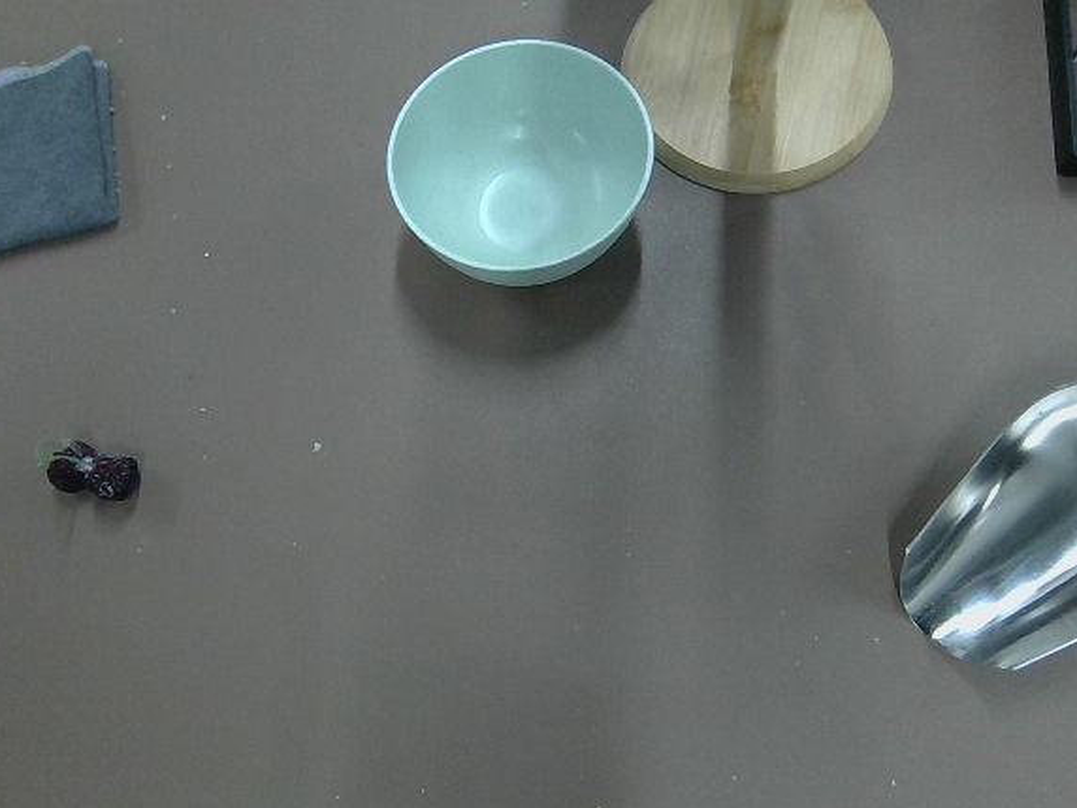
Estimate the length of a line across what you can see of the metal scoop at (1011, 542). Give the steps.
Real size ≈ 10.8 cm
Edge pixels: (1011, 426), (1011, 667)
Size in the image = 667 - 426 = 241 px
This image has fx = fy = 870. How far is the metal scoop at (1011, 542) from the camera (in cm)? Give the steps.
Depth = focal length * real size / size in the image = 870 * 10.8 / 241 = 39.0 cm
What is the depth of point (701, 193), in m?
0.48
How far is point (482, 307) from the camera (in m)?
0.48
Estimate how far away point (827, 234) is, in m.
0.47
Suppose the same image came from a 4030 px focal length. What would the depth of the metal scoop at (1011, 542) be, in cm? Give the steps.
Depth = focal length * real size / size in the image = 4030 * 10.8 / 241 = 180.6 cm
